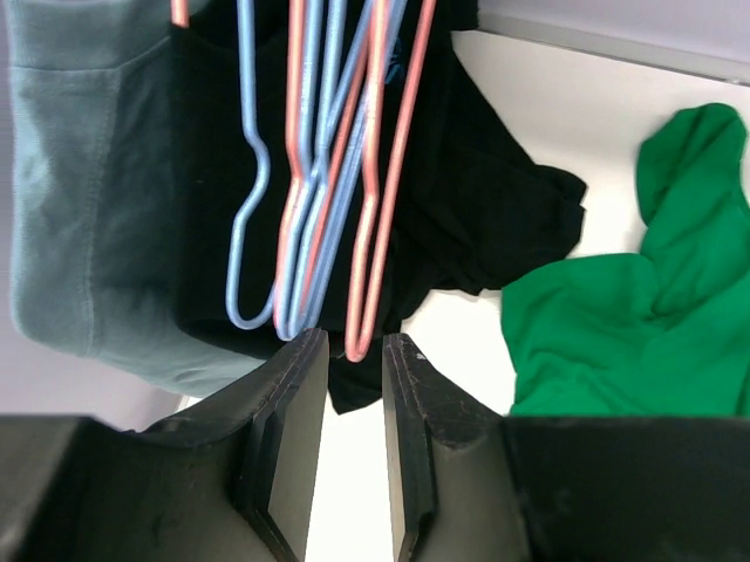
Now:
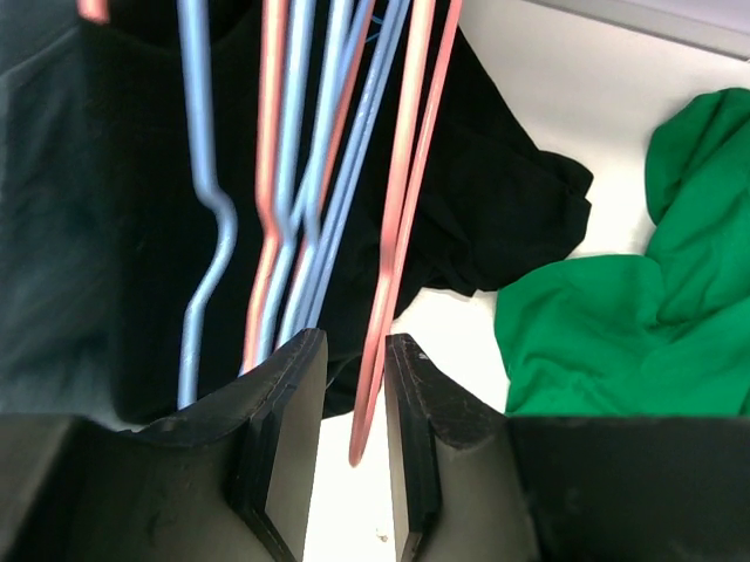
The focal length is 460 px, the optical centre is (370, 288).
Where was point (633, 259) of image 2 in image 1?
[626, 257]
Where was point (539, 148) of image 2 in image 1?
[536, 162]
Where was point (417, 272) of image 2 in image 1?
[427, 273]
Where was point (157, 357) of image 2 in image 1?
[206, 274]
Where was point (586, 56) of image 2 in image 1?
[576, 83]
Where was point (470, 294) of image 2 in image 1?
[477, 293]
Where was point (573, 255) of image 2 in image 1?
[571, 256]
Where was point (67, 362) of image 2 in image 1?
[137, 290]
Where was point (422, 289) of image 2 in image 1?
[432, 291]
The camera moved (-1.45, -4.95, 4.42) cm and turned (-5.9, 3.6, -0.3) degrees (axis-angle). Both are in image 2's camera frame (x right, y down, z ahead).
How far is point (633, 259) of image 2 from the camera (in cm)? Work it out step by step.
Same point in image 1: (626, 257)
Lens distortion: small
With the camera's turn undone = (626, 257) rotated by (5.9, -3.6, 0.3) degrees = (592, 212)
Parallax in y = 212 − 259 = -47 px
Pixels from centre = 212 − 288 = -76 px
Depth = (focal length × move down − pixels from centre × move ahead) / parallax = (460 × (-4.95) − (-76) × 4.42) / (-47) = (-2277 − (-335.92)) / (-47) = -1941.08 / (-47) = 41.3 cm
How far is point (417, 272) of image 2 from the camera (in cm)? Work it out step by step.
Same point in image 1: (427, 273)
Lens distortion: small
With the camera's turn undone = (427, 273) rotated by (5.9, -3.6, 0.3) degrees = (398, 226)
Parallax in y = 226 − 272 = -46 px
Pixels from centre = 226 − 288 = -62 px
Depth = (focal length × move down − pixels from centre × move ahead) / parallax = (460 × (-4.95) − (-62) × 4.42) / (-46) = (-2277 − (-274.04)) / (-46) = -2002.96 / (-46) = 43.5 cm
